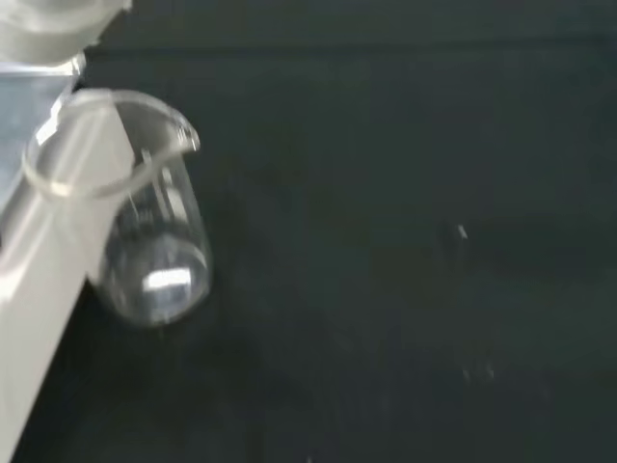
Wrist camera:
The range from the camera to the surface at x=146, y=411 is 28.4 cm.
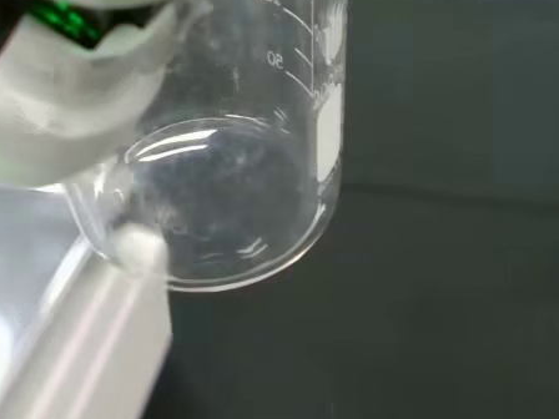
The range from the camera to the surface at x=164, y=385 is 28.9 cm.
